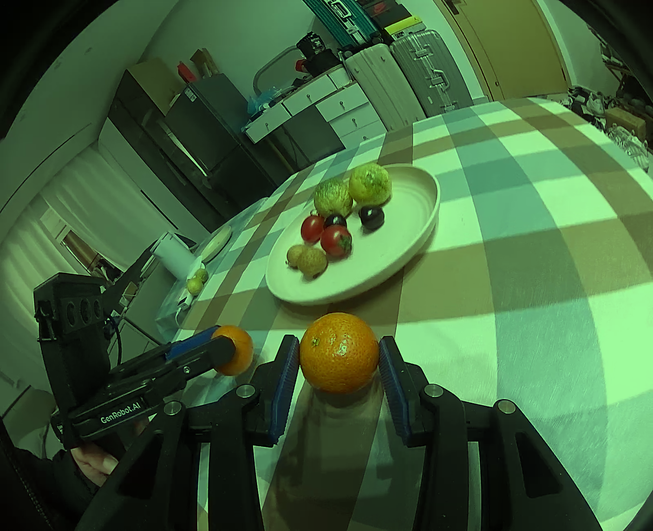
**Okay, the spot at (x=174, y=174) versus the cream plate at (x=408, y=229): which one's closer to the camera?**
cream plate at (x=408, y=229)

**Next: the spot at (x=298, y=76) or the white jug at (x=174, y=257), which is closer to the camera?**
white jug at (x=174, y=257)

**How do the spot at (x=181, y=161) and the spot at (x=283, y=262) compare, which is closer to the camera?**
spot at (x=283, y=262)

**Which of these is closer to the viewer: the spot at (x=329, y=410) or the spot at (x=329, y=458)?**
spot at (x=329, y=458)

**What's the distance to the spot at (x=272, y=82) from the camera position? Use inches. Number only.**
72.6

